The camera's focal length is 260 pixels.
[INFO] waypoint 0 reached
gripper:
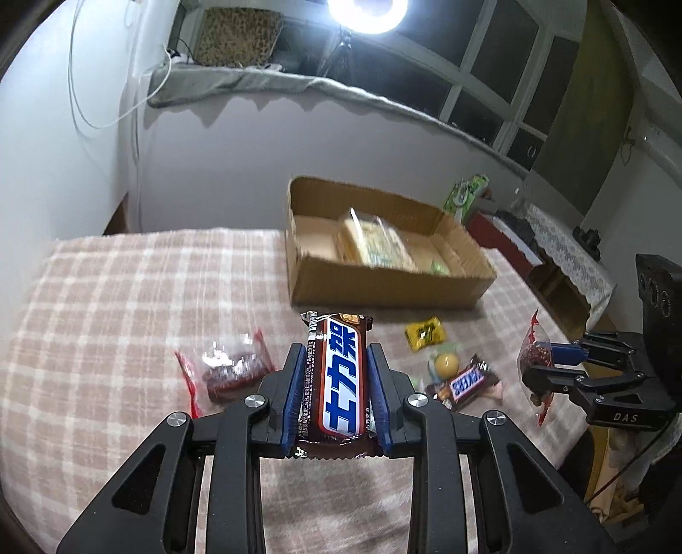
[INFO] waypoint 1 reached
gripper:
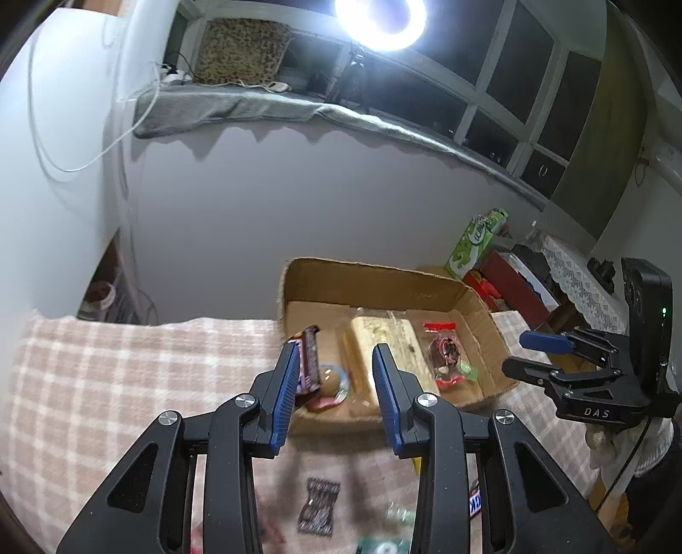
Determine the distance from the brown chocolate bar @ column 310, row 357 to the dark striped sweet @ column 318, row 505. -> Roughly 13.1 centimeters in a straight line.
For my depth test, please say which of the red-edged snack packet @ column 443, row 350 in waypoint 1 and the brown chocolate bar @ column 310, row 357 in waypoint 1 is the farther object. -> The red-edged snack packet is the more distant one.
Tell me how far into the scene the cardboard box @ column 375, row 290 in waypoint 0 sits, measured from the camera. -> About 25.5 centimeters from the camera.
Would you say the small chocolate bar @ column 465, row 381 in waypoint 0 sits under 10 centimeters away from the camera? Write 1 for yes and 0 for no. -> 0
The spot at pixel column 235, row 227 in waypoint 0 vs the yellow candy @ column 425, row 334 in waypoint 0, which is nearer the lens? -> The yellow candy @ column 425, row 334 in waypoint 0 is the nearer one.
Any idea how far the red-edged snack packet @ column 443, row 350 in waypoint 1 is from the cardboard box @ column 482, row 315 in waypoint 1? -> Looks like 9.1 centimeters.
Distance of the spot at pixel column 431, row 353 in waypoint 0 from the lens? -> 25.9 centimeters, roughly.
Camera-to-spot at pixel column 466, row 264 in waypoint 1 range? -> 90.3 centimeters.
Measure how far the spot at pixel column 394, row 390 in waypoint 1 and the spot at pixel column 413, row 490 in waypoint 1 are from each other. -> Roughly 18.9 centimeters.
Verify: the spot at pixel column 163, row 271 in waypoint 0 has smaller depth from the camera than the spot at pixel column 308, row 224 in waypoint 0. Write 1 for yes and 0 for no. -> 1
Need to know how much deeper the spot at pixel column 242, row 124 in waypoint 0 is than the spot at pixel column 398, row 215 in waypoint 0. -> 14.4 centimeters behind.
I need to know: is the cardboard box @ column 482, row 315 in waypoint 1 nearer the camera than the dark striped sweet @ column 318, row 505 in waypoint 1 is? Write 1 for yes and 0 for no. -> 0
